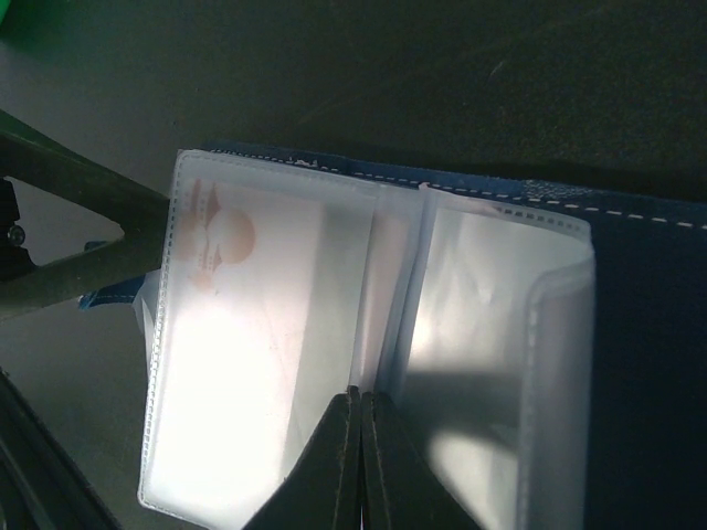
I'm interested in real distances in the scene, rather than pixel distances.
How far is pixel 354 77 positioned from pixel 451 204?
4.7 cm

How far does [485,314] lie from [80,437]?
0.204m

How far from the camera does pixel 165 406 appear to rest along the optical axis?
116 millimetres

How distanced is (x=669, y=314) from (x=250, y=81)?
0.120 meters

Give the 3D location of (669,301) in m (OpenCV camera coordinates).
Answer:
(0.051, 0.006, 0.067)

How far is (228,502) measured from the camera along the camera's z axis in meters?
0.109

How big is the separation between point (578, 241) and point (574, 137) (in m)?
0.020

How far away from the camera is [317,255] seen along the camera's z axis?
0.308 ft

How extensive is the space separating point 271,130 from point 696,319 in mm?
107

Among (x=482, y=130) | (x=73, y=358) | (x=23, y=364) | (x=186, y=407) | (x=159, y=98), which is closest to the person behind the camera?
(x=482, y=130)

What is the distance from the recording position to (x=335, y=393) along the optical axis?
0.095m

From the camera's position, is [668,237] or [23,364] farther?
[23,364]

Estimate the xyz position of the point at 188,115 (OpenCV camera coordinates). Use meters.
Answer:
(-0.056, -0.053, 0.149)

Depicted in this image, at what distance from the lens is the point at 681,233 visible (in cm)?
6.6

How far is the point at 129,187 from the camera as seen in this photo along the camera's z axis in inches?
4.13

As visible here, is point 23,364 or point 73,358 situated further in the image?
point 23,364

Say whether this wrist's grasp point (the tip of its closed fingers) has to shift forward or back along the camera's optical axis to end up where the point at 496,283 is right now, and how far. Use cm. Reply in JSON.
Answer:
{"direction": "back", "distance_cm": 1.7}

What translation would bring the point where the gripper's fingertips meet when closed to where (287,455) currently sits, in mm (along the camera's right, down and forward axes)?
(-17, 11, 6)

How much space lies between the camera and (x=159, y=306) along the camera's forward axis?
11.5cm

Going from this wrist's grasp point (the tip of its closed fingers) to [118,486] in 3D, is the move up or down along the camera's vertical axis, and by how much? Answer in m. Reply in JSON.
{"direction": "down", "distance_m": 0.058}

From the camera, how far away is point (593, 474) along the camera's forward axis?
0.244 feet

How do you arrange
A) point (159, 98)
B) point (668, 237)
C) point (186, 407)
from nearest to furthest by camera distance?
point (668, 237), point (186, 407), point (159, 98)

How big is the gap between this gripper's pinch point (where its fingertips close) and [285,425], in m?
0.019

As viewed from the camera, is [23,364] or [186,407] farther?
[23,364]

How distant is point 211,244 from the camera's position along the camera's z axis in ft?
0.342

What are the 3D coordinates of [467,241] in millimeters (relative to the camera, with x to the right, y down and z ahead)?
(22, -5, 81)

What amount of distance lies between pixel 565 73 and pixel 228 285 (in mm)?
83
